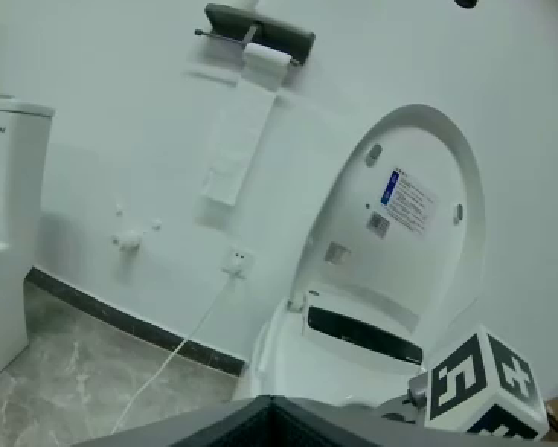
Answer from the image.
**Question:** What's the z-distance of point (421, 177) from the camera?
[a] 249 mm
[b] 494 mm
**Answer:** b

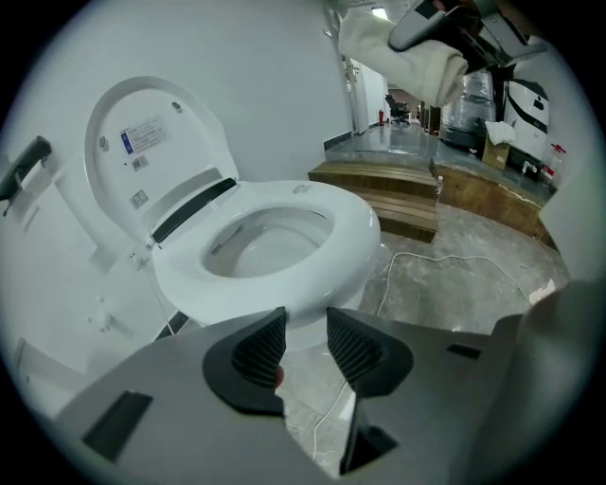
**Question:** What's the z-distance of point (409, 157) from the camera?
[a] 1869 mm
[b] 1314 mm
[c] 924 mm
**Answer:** c

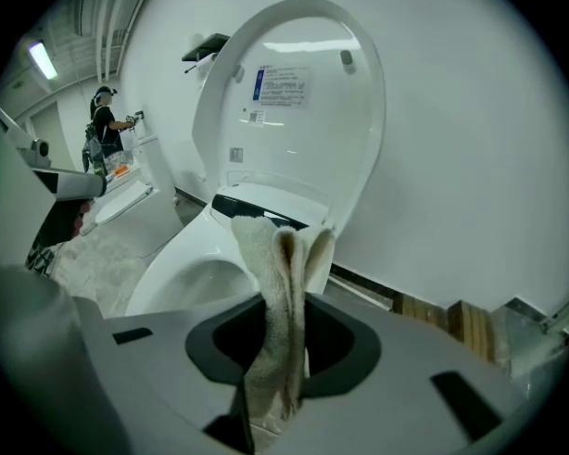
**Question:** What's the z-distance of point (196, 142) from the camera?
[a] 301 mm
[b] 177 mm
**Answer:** a

